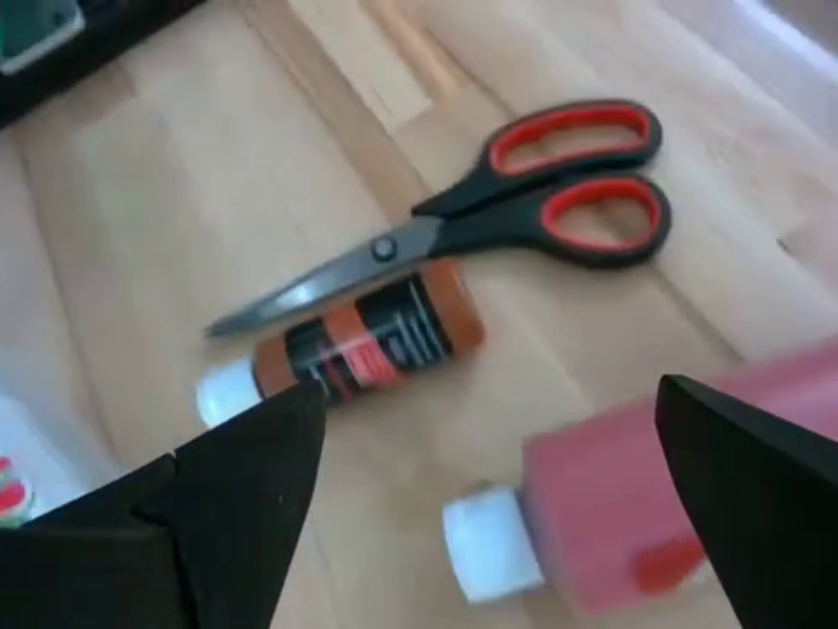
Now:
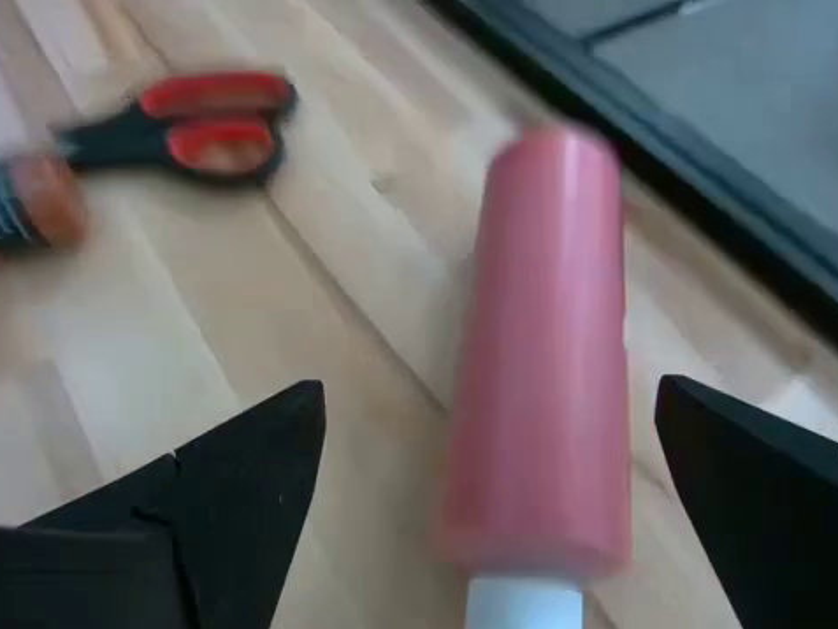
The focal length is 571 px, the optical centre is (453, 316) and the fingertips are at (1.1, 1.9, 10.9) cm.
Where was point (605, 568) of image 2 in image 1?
out of view
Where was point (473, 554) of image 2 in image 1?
out of view
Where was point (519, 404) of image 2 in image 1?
out of view
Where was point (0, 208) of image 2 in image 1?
[425, 338]
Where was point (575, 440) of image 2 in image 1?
out of view
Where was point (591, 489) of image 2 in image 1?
out of view
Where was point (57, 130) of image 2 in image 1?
[410, 205]
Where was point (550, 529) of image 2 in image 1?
out of view
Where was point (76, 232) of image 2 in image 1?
[480, 343]
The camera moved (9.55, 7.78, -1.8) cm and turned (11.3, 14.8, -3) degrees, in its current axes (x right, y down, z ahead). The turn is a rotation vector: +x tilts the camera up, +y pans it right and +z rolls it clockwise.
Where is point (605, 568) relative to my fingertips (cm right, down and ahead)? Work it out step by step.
Same point in image 1: out of view, so can't triangulate
Estimated depth ≈ 13.1 cm
Right of the camera = (x − centre x) × depth ÷ focal length = (605 − 453) × 13.1 ÷ 571 = 3.5 cm
Down from the camera = (y − centre y) × depth ÷ focal length = (568 − 316) × 13.1 ÷ 571 = 5.8 cm
From the fingertips = (right, down, depth) − fingertips = (3.5, 5.8, 13.1) − (1.1, 1.9, 10.9) = (2.4, 3.9, 2.2) cm
Between the fingers? no
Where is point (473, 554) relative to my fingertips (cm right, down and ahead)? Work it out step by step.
Same point in image 1: out of view, so can't triangulate
Estimated depth ≈ 13.3 cm
Right of the camera = (x − centre x) × depth ÷ focal length = (473 − 453) × 13.3 ÷ 571 = 0.5 cm
Down from the camera = (y − centre y) × depth ÷ focal length = (554 − 316) × 13.3 ÷ 571 = 5.5 cm
From the fingertips = (right, down, depth) − fingertips = (0.5, 5.5, 13.3) − (1.1, 1.9, 10.9) = (-0.6, 3.6, 2.4) cm
Between the fingers? no
